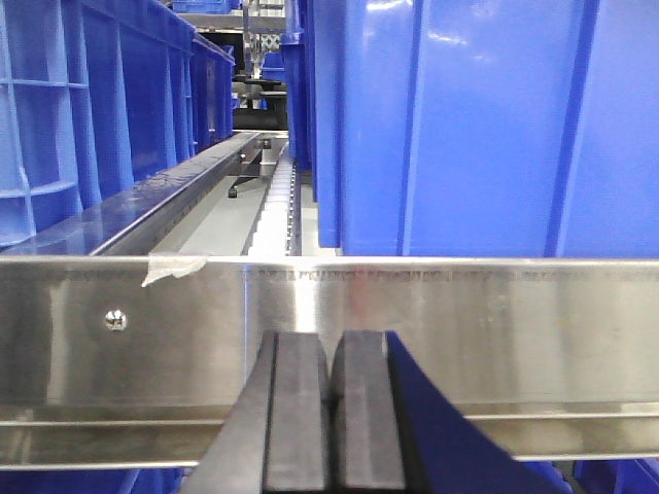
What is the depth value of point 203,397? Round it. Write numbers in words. twenty-two centimetres
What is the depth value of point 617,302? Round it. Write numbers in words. twenty-three centimetres
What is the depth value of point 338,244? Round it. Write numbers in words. twenty-six centimetres
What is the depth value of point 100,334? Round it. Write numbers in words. twenty-one centimetres
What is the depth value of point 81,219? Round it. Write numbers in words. twenty-eight centimetres
